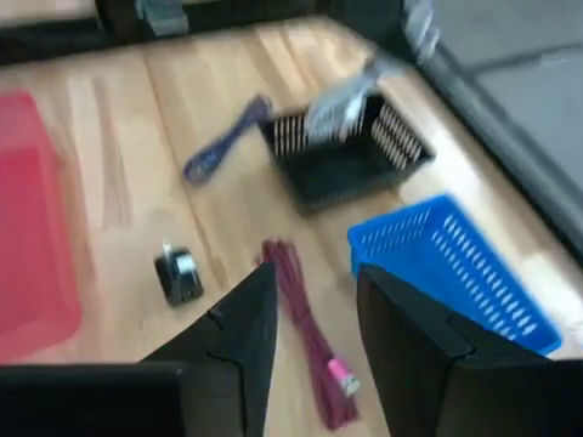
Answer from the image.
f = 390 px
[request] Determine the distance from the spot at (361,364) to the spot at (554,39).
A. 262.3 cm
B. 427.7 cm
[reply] A. 262.3 cm
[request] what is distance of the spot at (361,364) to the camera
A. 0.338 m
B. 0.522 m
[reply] A. 0.338 m
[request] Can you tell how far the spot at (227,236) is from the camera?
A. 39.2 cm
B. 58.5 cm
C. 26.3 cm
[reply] A. 39.2 cm
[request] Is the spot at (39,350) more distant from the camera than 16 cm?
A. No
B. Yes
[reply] B. Yes
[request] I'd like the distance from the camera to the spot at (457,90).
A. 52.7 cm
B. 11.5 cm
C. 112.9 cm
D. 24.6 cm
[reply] A. 52.7 cm
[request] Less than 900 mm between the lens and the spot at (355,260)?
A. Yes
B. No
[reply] A. Yes
